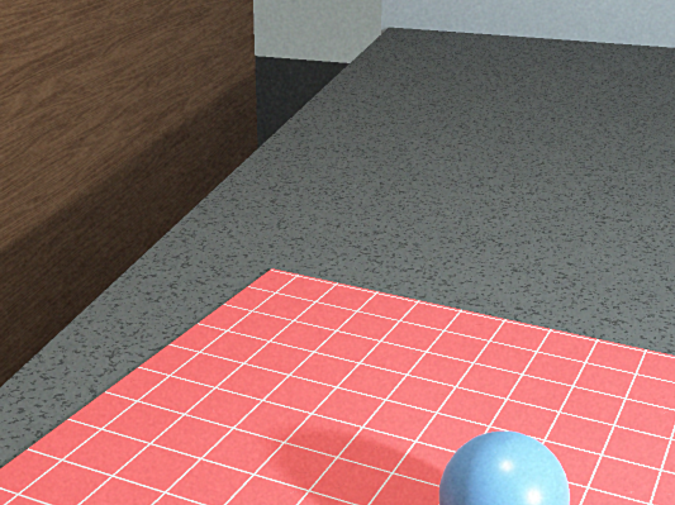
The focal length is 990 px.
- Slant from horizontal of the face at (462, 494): 63°
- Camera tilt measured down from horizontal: 24°
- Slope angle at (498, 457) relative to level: 21°
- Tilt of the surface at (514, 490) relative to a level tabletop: 49°
